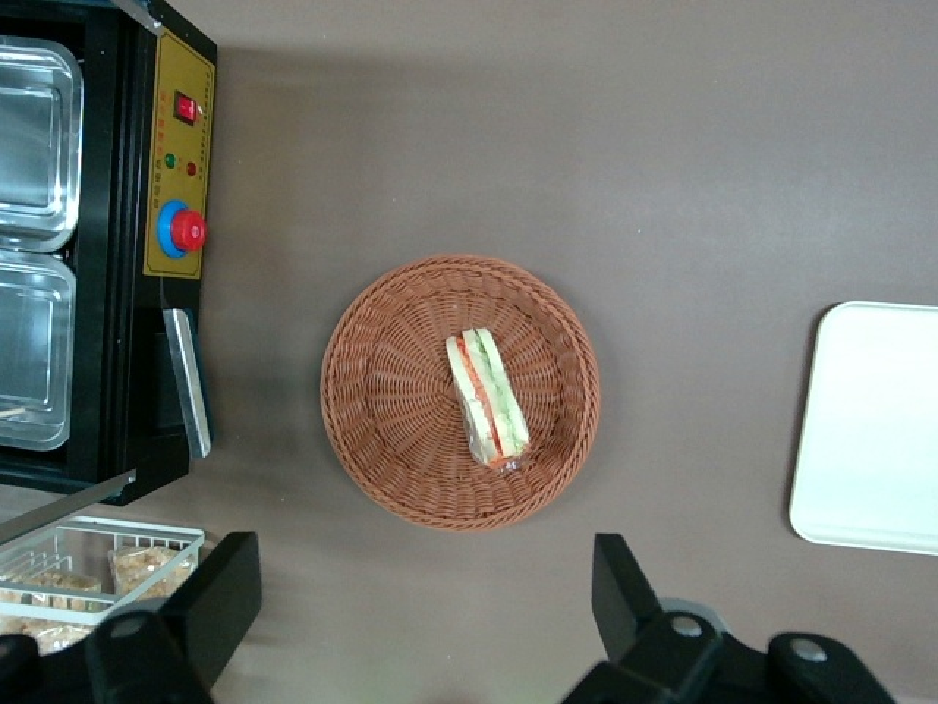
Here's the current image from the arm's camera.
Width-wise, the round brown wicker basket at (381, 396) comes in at 11.5 inches.
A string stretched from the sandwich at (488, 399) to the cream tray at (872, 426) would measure 16.2 inches.
